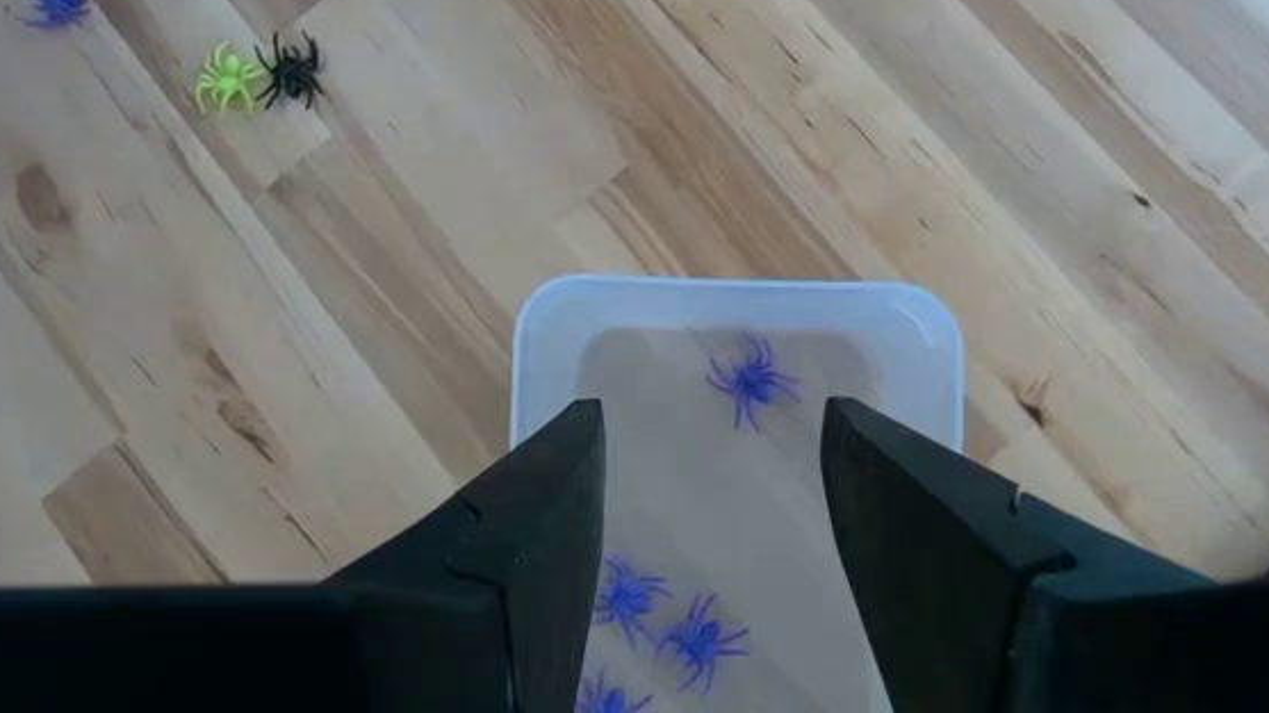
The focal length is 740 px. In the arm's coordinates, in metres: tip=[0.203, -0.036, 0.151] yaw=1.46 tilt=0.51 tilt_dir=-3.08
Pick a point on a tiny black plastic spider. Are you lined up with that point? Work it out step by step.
Tiny black plastic spider: at (292, 67)
Where the gripper would land: (728, 416)
Gap right in the image ≈ -0.175 m
Gap up in the image ≈ 0.139 m
Image right, in the arm's axes = (cos(yaw), sin(yaw)) = (cos(1.46), sin(1.46)) = (0.111, 0.994)
Image up, in the arm's axes = (-sin(yaw), cos(yaw)) = (-0.994, 0.111)
Move = gap right × image right + gap up × image up = -0.175 × (0.111, 0.994) + 0.139 × (-0.994, 0.111) = (-0.158, -0.159) m
Goal = tip + move = (0.203, -0.036) + (-0.158, -0.159) = (0.045, -0.195) m
Distance to move = √((-0.158)² + (-0.159)²) = 0.224 m
Lined up (within 0.02 m)? 0.224 ≥ 0.02, so no
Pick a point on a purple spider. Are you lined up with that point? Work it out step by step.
Purple spider: at (698, 641)
Where the gripper would land: (728, 416)
Gap right in the image ≈ -0.011 m
Gap up in the image ≈ -0.080 m
Image right, in the arm's axes = (cos(yaw), sin(yaw)) = (cos(1.46), sin(1.46)) = (0.111, 0.994)
Image up, in the arm's axes = (-sin(yaw), cos(yaw)) = (-0.994, 0.111)
Move = gap right × image right + gap up × image up = -0.011 × (0.111, 0.994) + (-0.080) × (-0.994, 0.111) = (0.078, -0.020) m
Goal = tip + move = (0.203, -0.036) + (0.078, -0.020) = (0.281, -0.056) m
Distance to move = √(0.078² + (-0.020)²) = 0.081 m
Lined up (within 0.02 m)? 0.081 ≥ 0.02, so no
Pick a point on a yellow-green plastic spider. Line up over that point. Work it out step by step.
Yellow-green plastic spider: at (226, 76)
Where the gripper would land: (728, 416)
Gap right in the image ≈ -0.203 m
Gap up in the image ≈ 0.136 m
Image right, in the arm's axes = (cos(yaw), sin(yaw)) = (cos(1.46), sin(1.46)) = (0.111, 0.994)
Image up, in the arm's axes = (-sin(yaw), cos(yaw)) = (-0.994, 0.111)
Move = gap right × image right + gap up × image up = -0.203 × (0.111, 0.994) + 0.136 × (-0.994, 0.111) = (-0.158, -0.187) m
Goal = tip + move = (0.203, -0.036) + (-0.158, -0.187) = (0.045, -0.223) m
Distance to move = √((-0.158)² + (-0.187)²) = 0.245 m
Lined up before the move (within 0.02 m)? 0.245 ≥ 0.02, so no
